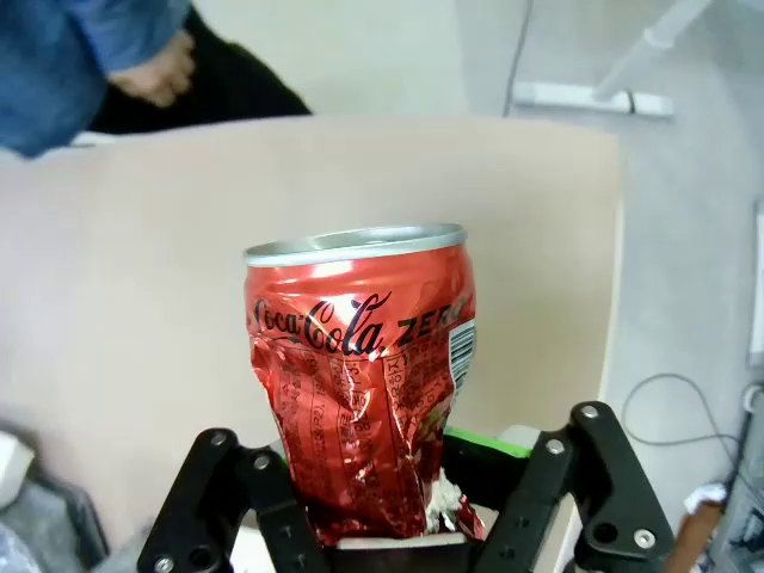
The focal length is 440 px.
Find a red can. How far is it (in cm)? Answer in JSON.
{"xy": [362, 315], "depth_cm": 9.2}
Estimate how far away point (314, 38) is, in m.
1.111
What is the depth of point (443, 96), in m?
1.074
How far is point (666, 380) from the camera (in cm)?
106.5
